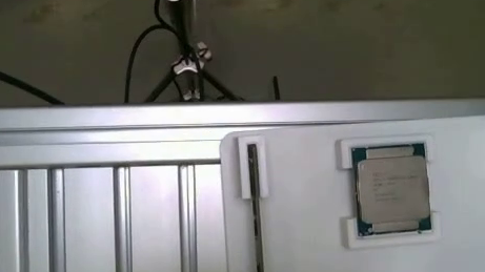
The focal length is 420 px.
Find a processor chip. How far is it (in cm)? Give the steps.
Position in the image: (391, 172)
Endpoints: (388, 146), (395, 231)
Size in the image = √((395 - 388)² + (231 - 146)²) = 85 px
Physical size ≈ 5.0 cm
Depth = focal length · physical size / size in the image = 420 · 5.0 / 85 = 24.7 cm
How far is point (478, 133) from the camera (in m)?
0.258
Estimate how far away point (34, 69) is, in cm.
108.8
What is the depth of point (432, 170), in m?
0.254
